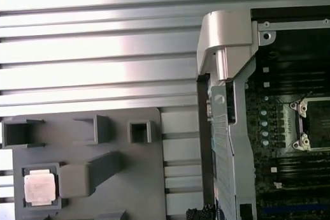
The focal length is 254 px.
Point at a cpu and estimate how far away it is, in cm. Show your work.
Pixel: (40, 188)
Edge pixels: (40, 169), (40, 205)
Apparent span = 205 - 169 = 36 px
Real span ~ 5.0 cm
Distance = focal length * real span / apparent span = 254 * 5.0 / 36 = 35.3 cm
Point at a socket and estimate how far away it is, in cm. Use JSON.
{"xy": [328, 124], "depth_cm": 35.2}
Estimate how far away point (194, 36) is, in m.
0.375
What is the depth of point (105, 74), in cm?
37.4
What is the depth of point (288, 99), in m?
0.354
